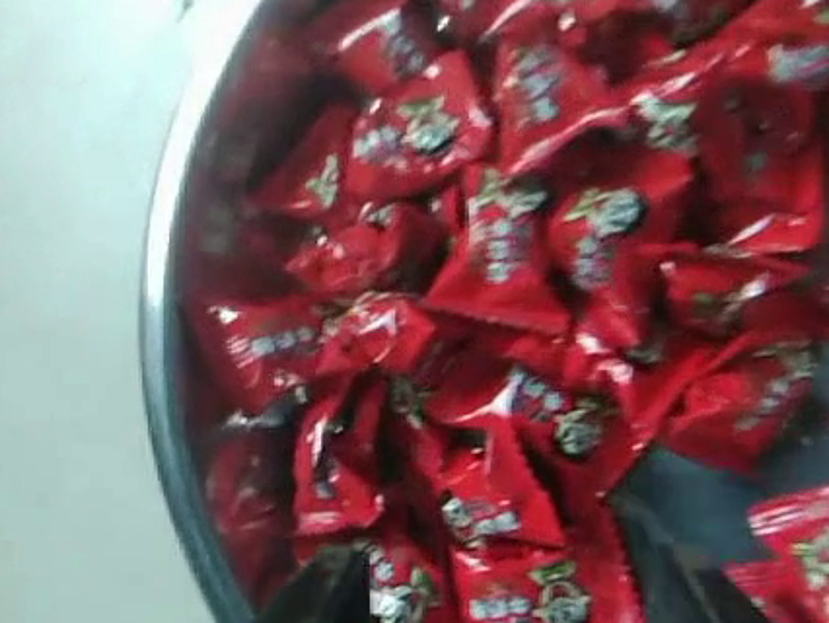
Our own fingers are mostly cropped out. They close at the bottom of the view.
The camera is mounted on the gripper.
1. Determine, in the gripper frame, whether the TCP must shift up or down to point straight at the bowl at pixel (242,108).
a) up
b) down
a) up
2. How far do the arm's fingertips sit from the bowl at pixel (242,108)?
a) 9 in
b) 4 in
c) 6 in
c) 6 in
